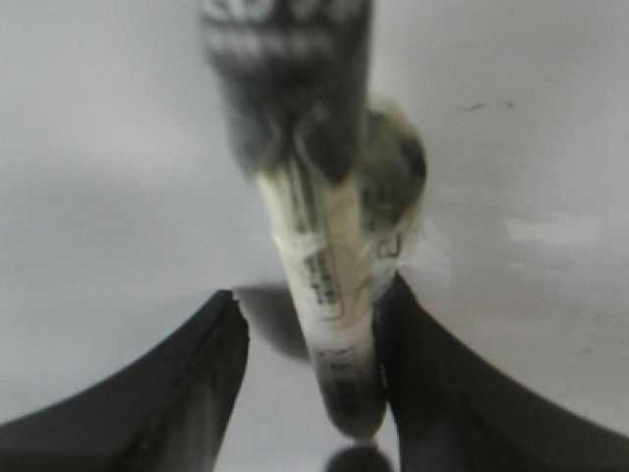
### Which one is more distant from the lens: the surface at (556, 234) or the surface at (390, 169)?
The surface at (556, 234)

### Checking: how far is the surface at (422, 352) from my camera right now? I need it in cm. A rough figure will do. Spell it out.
Nine centimetres

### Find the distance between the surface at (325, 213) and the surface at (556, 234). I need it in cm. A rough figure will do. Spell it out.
Six centimetres

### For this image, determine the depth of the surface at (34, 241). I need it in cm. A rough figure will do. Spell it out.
Twelve centimetres

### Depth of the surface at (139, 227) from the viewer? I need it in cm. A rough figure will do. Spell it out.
Eleven centimetres

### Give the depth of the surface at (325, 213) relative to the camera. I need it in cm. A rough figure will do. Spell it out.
Nine centimetres

